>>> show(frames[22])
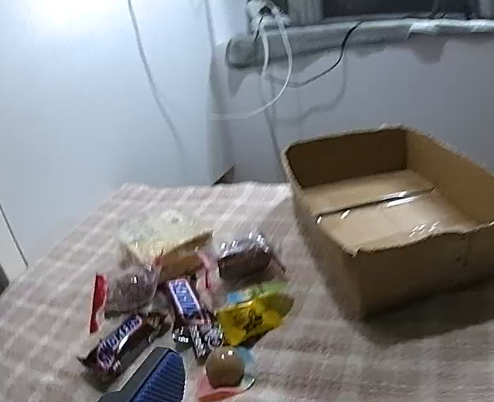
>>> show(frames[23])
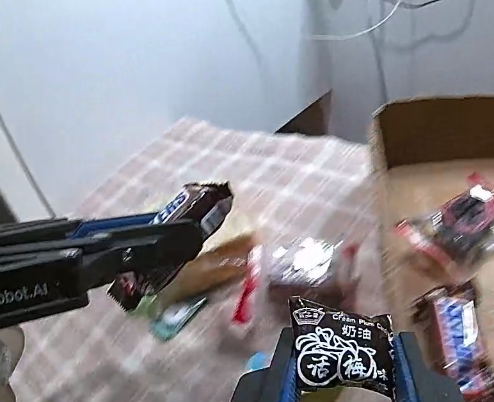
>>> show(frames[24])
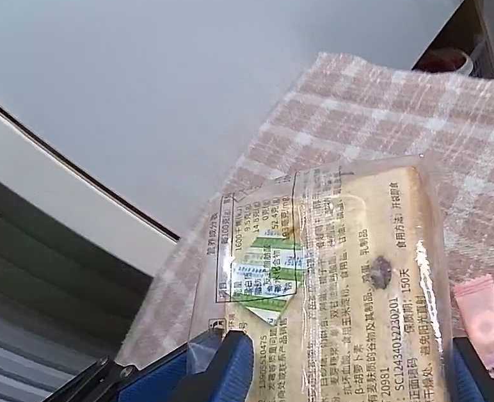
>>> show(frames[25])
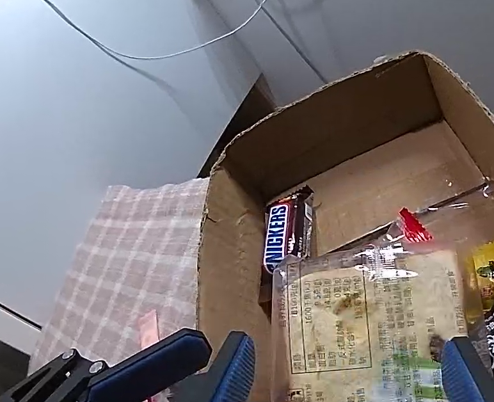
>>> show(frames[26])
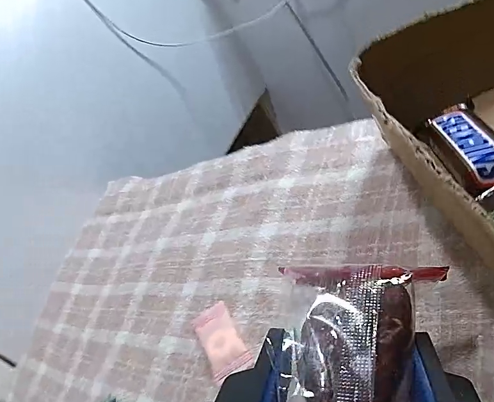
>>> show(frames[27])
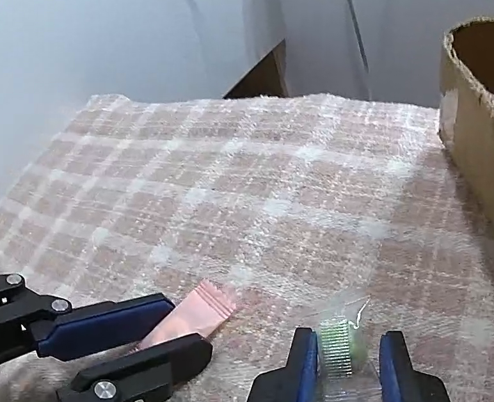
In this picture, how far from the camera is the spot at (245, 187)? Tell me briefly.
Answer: The camera depth at the spot at (245, 187) is 196 millimetres.
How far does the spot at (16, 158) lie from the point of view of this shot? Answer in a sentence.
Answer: From the lens, the spot at (16, 158) is about 313 millimetres away.
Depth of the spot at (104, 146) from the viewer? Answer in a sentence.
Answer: Judging by eye, the spot at (104, 146) is 279 millimetres from the camera.
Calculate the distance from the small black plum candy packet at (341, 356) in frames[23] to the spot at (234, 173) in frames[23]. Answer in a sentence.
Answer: The small black plum candy packet at (341, 356) in frames[23] and the spot at (234, 173) in frames[23] sit about 304 millimetres from each other.
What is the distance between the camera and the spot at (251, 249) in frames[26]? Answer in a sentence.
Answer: The spot at (251, 249) in frames[26] is at a depth of 225 millimetres.
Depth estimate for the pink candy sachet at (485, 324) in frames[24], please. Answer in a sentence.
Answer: The range from the camera to the pink candy sachet at (485, 324) in frames[24] is 152 millimetres.
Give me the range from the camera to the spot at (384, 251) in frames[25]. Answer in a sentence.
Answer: From the lens, the spot at (384, 251) in frames[25] is about 155 millimetres away.
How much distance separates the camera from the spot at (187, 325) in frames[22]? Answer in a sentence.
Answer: The camera is separated from the spot at (187, 325) in frames[22] by 289 millimetres.
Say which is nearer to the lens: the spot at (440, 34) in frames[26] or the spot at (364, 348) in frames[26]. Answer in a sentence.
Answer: Of the spot at (440, 34) in frames[26] and the spot at (364, 348) in frames[26], the shallower in depth is the spot at (364, 348) in frames[26].
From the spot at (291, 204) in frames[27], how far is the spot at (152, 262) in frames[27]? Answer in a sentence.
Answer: The Euclidean distance from the spot at (291, 204) in frames[27] to the spot at (152, 262) in frames[27] measures 70 millimetres.
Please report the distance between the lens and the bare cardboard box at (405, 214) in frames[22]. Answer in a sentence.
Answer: The image puts the bare cardboard box at (405, 214) in frames[22] at a depth of 382 millimetres.
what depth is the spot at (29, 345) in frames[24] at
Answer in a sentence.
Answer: The spot at (29, 345) in frames[24] has a depth from the camera of 417 millimetres.
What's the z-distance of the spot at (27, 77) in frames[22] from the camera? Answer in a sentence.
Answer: The camera sees the spot at (27, 77) in frames[22] at a depth of 479 millimetres.
